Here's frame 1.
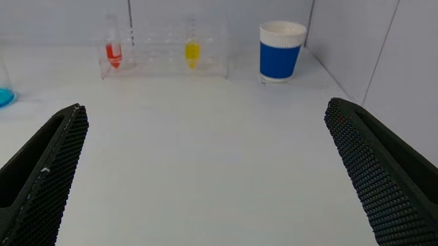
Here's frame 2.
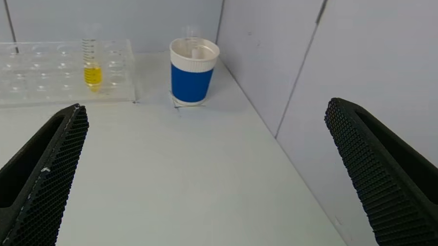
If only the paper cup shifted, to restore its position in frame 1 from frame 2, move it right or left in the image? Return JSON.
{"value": "right"}

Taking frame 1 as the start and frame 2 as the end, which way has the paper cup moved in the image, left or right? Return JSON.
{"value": "left"}

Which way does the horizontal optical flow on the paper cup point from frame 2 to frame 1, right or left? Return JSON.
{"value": "right"}

